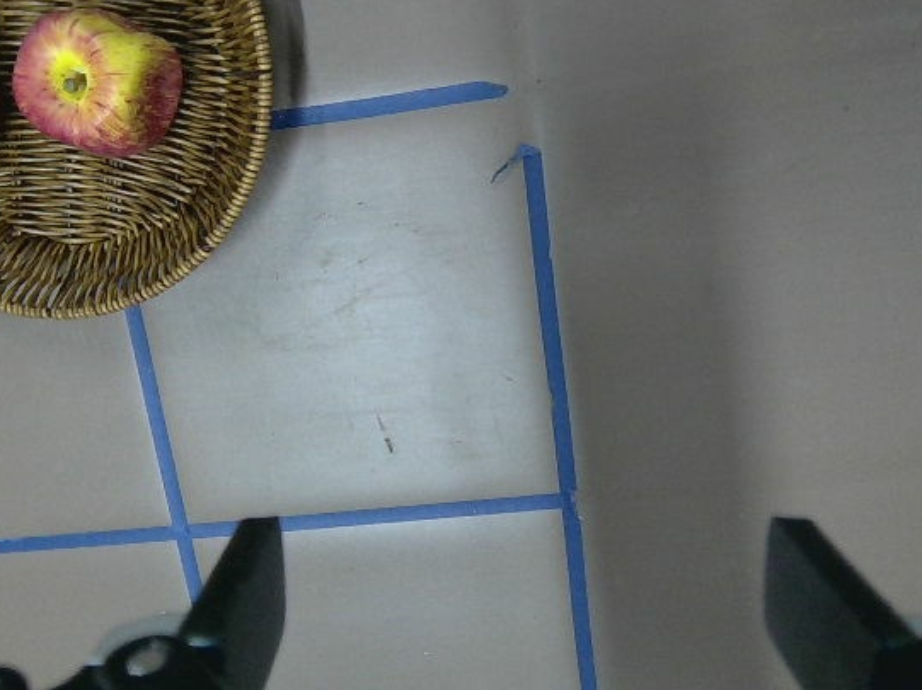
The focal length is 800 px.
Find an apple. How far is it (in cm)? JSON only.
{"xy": [99, 80], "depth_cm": 35.9}
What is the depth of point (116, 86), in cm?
35.9
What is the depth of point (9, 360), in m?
0.475
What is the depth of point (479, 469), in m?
0.467
